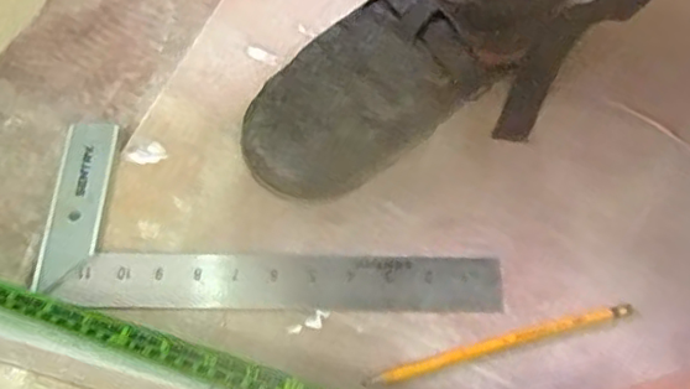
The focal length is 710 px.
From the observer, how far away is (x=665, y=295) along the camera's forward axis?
45.2 cm

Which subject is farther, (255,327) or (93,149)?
(93,149)

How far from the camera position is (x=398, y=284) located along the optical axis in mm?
463

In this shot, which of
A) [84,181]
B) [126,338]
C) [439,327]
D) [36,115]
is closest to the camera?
[126,338]

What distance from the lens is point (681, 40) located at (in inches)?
20.88

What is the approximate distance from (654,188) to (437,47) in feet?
0.607

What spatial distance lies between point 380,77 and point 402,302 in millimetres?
150

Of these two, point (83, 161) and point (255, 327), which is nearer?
point (255, 327)

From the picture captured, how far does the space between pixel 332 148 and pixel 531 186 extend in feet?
0.470

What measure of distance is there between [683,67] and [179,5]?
0.403m

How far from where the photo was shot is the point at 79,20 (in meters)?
0.591

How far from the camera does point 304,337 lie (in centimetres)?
45.0

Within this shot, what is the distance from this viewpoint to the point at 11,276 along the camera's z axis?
1.599ft

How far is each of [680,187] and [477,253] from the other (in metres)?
0.154

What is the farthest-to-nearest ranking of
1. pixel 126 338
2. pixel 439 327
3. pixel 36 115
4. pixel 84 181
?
pixel 36 115
pixel 84 181
pixel 439 327
pixel 126 338

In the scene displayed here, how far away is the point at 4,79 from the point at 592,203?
18.15 inches

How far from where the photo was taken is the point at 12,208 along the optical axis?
51.3 cm

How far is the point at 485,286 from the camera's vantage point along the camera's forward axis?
0.462 meters

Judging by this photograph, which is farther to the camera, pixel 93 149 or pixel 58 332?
pixel 93 149

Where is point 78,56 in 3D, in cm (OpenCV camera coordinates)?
(-21.6, -11.2, 57.4)

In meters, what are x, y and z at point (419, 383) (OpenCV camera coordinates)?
(0.046, 0.116, 0.434)

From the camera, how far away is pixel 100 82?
0.563 m

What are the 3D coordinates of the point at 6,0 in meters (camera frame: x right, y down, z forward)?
(-0.319, -0.183, 0.668)
